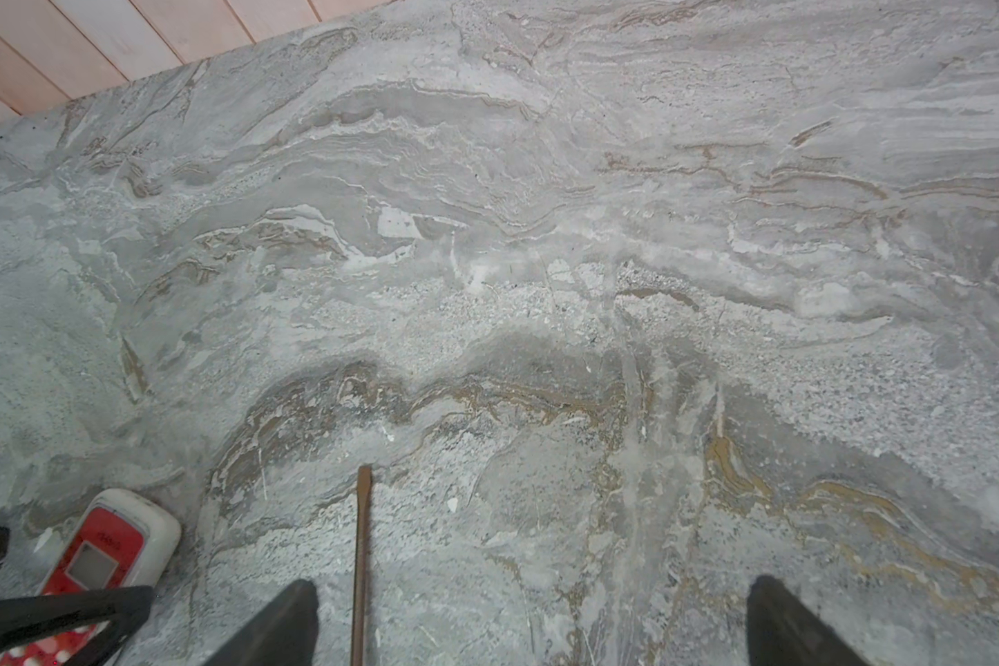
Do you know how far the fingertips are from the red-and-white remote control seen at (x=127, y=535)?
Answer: 9.4 in in a straight line.
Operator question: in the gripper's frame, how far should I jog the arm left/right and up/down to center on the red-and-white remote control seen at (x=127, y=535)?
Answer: It's 7.6 in left and 3.7 in down.
